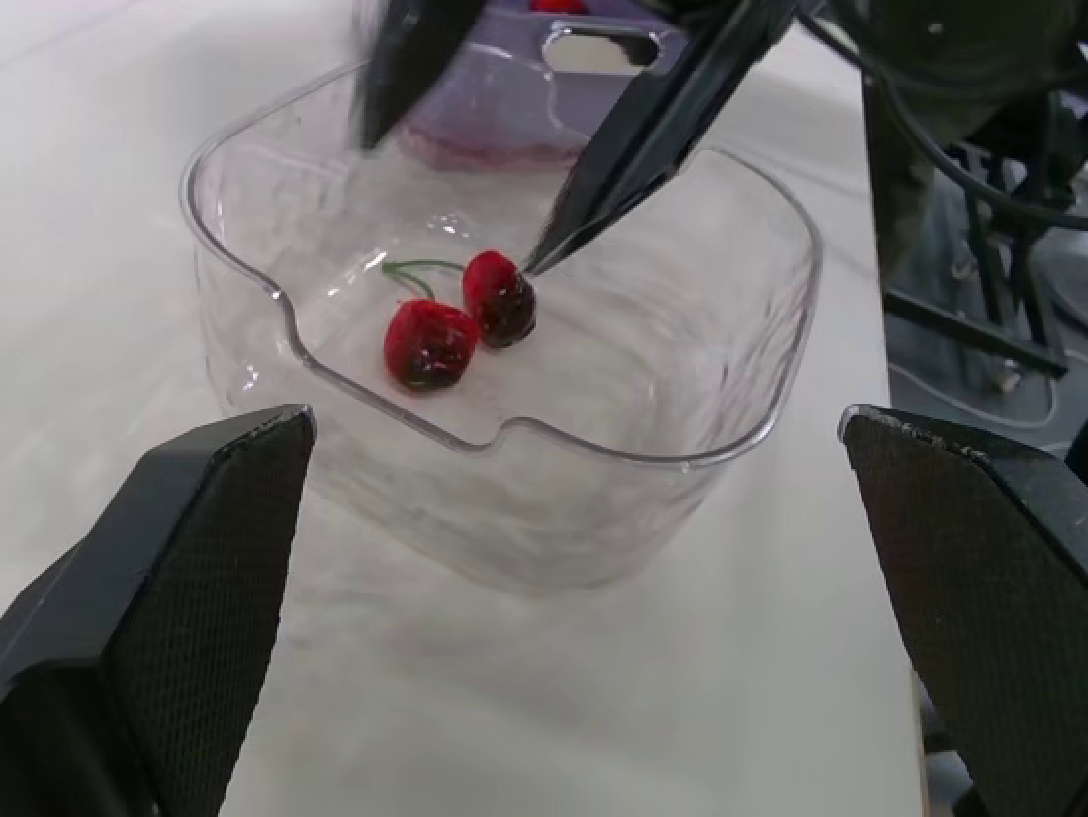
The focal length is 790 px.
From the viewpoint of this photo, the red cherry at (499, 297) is 27.3 cm away.
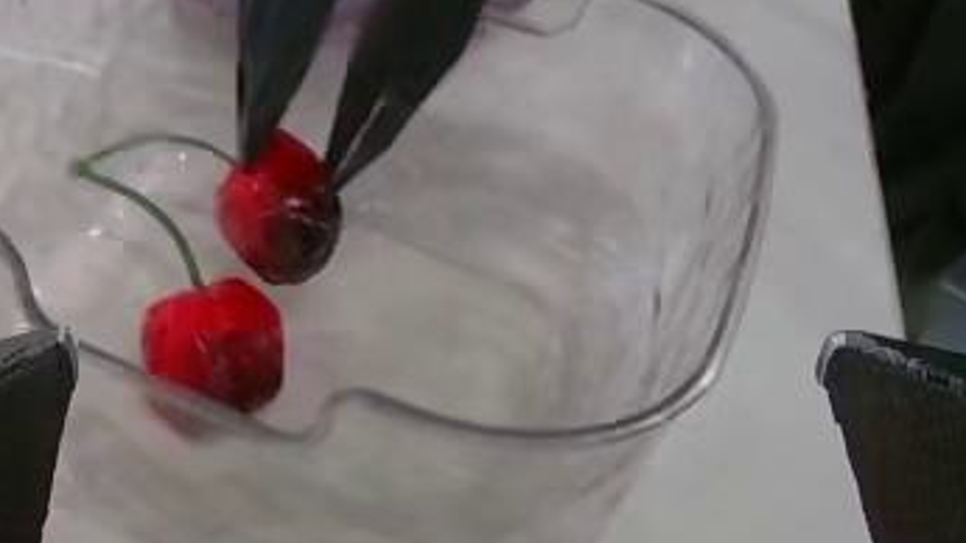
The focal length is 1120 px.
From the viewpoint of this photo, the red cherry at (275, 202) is 26.0 cm away.
